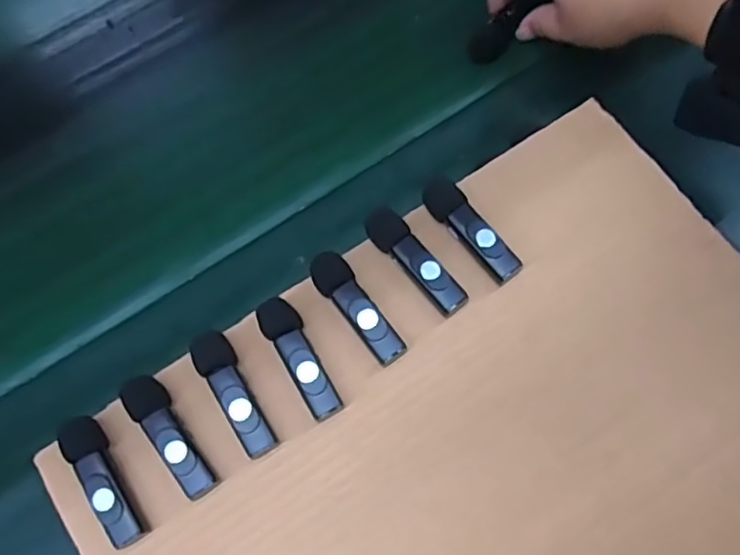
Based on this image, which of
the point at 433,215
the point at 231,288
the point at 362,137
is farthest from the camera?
the point at 362,137

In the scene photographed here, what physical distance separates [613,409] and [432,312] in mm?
100

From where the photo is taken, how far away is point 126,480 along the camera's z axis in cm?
29.3

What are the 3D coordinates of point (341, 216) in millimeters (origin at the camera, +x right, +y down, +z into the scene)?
(-17, -36, 388)

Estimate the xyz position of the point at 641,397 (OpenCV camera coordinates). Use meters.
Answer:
(0.132, 0.058, 0.286)

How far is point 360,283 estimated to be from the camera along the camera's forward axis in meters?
0.32

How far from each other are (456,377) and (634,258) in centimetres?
11.3

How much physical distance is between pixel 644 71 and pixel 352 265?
0.23 metres

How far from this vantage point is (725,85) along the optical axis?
0.32 meters

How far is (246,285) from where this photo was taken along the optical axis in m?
0.38

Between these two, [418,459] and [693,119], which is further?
[693,119]

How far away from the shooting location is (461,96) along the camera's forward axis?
426 millimetres

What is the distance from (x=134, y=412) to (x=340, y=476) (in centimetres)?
10.2

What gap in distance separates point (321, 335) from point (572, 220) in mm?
144

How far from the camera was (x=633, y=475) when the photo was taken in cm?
27.1

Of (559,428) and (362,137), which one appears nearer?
(559,428)

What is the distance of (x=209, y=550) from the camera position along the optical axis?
0.28 m

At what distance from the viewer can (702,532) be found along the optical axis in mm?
257

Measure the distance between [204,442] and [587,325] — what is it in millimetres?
197

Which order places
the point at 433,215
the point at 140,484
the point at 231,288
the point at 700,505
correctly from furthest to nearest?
the point at 231,288 > the point at 433,215 > the point at 140,484 > the point at 700,505

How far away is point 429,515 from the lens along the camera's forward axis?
275 mm

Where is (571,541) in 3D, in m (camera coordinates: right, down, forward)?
(0.091, 0.119, 0.261)
